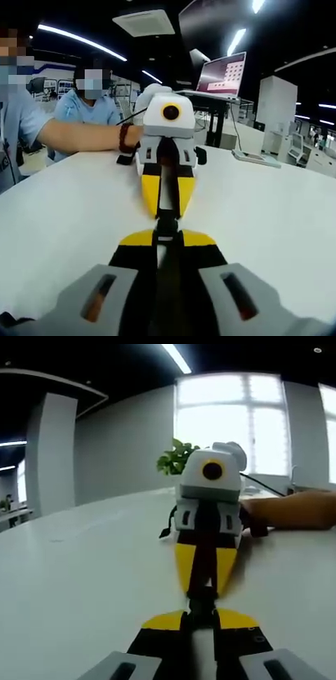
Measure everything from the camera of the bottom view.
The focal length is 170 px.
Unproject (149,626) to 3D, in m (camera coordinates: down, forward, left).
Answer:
(0.063, 0.082, 0.013)

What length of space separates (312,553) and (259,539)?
0.099m

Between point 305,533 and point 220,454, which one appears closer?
point 220,454

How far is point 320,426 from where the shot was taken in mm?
1418

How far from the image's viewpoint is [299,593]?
0.117 metres

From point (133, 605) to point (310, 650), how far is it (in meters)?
0.151

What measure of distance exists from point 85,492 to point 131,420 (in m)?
1.746

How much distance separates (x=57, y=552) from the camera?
26.9cm

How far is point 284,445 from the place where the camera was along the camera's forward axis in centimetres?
178.7

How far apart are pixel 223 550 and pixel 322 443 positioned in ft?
8.278

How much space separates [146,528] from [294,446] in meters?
2.275

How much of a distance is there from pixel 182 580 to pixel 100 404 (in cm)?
394.7

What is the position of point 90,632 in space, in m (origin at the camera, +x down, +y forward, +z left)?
(0.091, 0.103, 0.066)

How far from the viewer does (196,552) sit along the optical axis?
0.167 metres

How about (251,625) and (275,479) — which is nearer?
(251,625)

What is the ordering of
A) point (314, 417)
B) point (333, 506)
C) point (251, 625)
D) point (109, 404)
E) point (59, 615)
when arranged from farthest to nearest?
point (109, 404) → point (314, 417) → point (333, 506) → point (59, 615) → point (251, 625)

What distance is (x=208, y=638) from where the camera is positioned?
0.311 feet

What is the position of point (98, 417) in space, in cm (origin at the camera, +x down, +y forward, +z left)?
(-196.0, 298.1, 148.7)

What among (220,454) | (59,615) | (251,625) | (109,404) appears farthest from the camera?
(109,404)

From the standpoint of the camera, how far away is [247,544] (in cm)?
25.6

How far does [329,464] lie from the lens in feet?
4.797

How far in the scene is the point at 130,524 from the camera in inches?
16.63

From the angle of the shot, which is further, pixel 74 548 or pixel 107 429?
pixel 107 429
